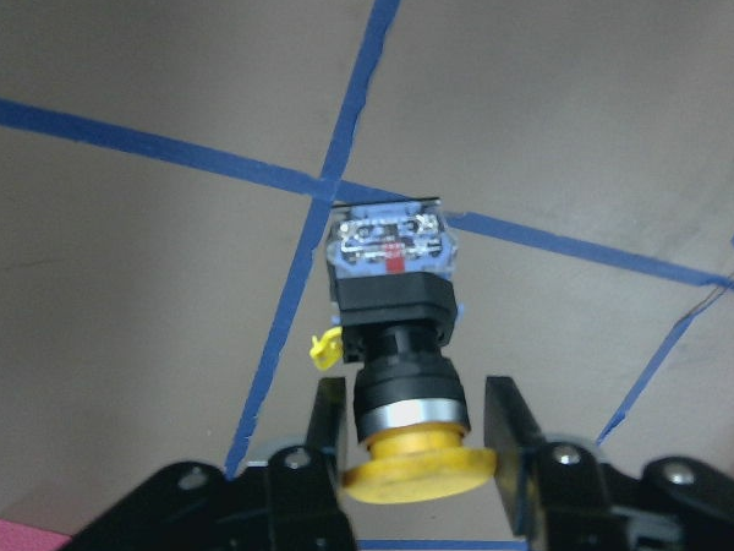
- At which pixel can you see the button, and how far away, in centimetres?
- <396, 318>, 14.7 centimeters
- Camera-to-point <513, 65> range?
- 24.3 centimeters
